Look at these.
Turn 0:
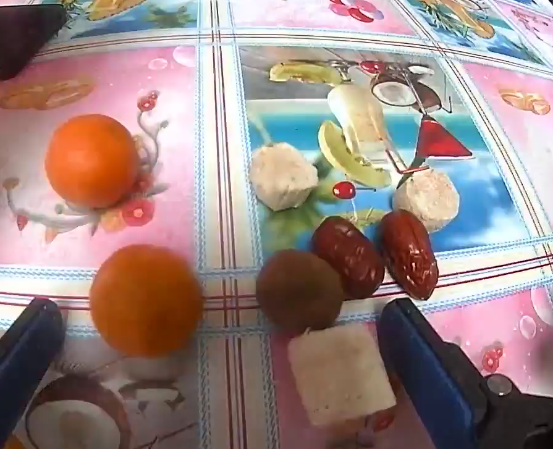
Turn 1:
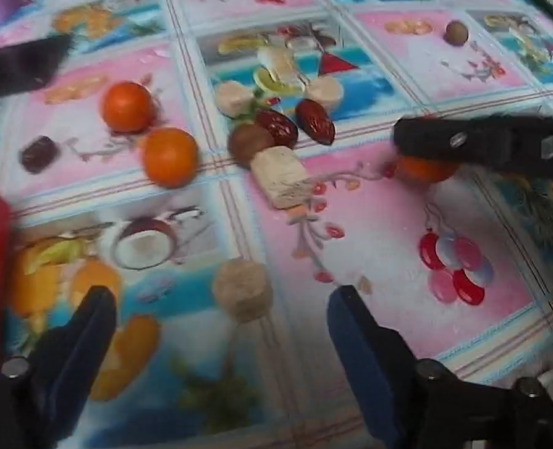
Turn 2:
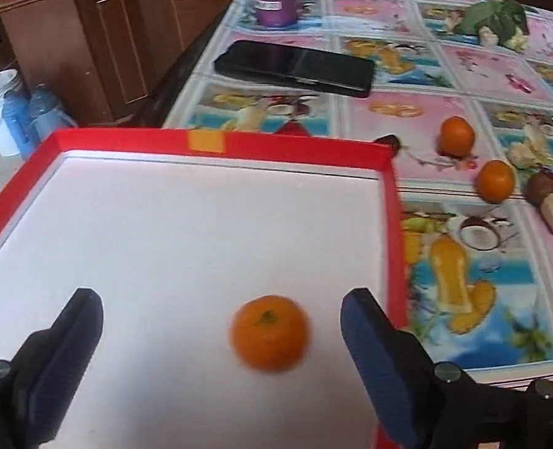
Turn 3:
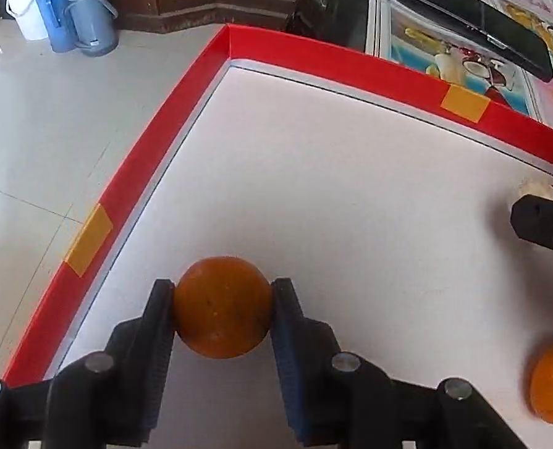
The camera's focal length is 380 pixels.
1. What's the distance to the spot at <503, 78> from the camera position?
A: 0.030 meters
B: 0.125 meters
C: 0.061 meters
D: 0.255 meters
D: 0.255 meters
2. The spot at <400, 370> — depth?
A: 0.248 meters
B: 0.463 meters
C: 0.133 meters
C: 0.133 meters
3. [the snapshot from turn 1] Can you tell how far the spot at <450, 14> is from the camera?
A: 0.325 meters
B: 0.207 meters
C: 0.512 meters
A: 0.325 meters
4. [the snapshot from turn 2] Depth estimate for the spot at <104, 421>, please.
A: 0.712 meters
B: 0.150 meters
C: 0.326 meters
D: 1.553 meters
B: 0.150 meters
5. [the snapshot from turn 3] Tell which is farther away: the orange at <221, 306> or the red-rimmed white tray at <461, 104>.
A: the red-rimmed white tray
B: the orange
A: the red-rimmed white tray
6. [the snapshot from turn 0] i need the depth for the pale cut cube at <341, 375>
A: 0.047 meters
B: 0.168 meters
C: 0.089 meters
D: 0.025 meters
C: 0.089 meters
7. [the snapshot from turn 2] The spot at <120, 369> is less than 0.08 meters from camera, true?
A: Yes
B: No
B: No
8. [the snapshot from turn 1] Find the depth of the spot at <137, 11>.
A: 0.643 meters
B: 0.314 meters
B: 0.314 meters
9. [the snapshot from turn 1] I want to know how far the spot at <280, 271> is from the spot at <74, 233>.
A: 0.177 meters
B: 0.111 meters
B: 0.111 meters
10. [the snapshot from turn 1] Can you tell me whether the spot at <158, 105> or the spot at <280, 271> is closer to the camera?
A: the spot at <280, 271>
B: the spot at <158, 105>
A: the spot at <280, 271>
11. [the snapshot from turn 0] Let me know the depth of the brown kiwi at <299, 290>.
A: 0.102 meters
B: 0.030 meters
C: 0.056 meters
A: 0.102 meters
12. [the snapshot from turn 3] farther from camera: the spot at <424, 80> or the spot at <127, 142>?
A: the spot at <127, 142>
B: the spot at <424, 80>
A: the spot at <127, 142>
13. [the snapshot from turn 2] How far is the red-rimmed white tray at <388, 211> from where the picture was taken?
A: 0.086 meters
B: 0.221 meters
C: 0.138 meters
B: 0.221 meters
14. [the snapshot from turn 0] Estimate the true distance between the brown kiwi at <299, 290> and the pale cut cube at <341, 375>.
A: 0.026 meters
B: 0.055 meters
A: 0.026 meters
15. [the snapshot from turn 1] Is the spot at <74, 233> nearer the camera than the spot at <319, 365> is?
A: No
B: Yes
A: No
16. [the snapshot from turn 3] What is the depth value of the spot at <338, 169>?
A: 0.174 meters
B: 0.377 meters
A: 0.174 meters
